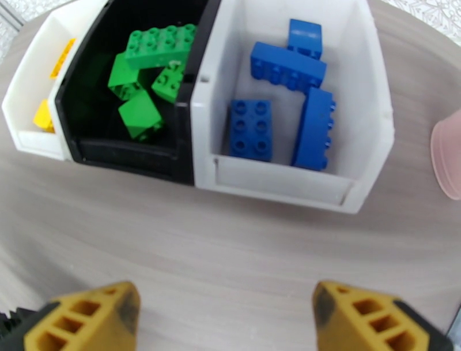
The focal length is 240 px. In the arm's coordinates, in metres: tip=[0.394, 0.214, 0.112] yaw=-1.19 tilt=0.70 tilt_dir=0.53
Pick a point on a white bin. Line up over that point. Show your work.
White bin: at (362, 133)
Where the gripper would land: (246, 263)
Error right in the image: about 0.083 m
Error up in the image: about 0.086 m
Image right, in the arm's axes = (cos(yaw), sin(yaw)) = (cos(-1.19), sin(-1.19)) = (0.372, -0.928)
Image up, in the arm's axes = (-sin(yaw), cos(yaw)) = (0.928, 0.372)
Move = error right * image right + error up * image up = 0.083 * (0.372, -0.928) + 0.086 * (0.928, 0.372) = (0.111, -0.045) m
Goal = tip + move = (0.394, 0.214) + (0.111, -0.045) = (0.505, 0.169) m
Distance to move = sqrt(0.111^2 + (-0.045)^2) = 0.120 m
Lined up to begin with (within 0.02 m)? 0.120 >= 0.02, so no
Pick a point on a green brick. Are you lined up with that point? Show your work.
Green brick: at (151, 49)
Where the gripper would land: (246, 263)
Error right in the image: about -0.071 m
Error up in the image: about 0.167 m
Image right, in the arm's axes = (cos(yaw), sin(yaw)) = (cos(-1.19), sin(-1.19)) = (0.372, -0.928)
Image up, in the arm's axes = (-sin(yaw), cos(yaw)) = (0.928, 0.372)
Move = error right * image right + error up * image up = -0.071 * (0.372, -0.928) + 0.167 * (0.928, 0.372) = (0.129, 0.128) m
Goal = tip + move = (0.394, 0.214) + (0.129, 0.128) = (0.523, 0.342) m
Distance to move = sqrt(0.129^2 + 0.128^2) = 0.182 m
Lined up (within 0.02 m)? 0.182 >= 0.02, so no
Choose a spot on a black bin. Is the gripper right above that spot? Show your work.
Black bin: at (87, 96)
Where the gripper would land: (246, 263)
Error right in the image: about -0.131 m
Error up in the image: about 0.134 m
Image right, in the arm's axes = (cos(yaw), sin(yaw)) = (cos(-1.19), sin(-1.19)) = (0.372, -0.928)
Image up, in the arm's axes = (-sin(yaw), cos(yaw)) = (0.928, 0.372)
Move = error right * image right + error up * image up = -0.131 * (0.372, -0.928) + 0.134 * (0.928, 0.372) = (0.076, 0.171) m
Goal = tip + move = (0.394, 0.214) + (0.076, 0.171) = (0.470, 0.385) m
Distance to move = sqrt(0.076^2 + 0.171^2) = 0.187 m
Lined up (within 0.02 m)? 0.187 >= 0.02, so no
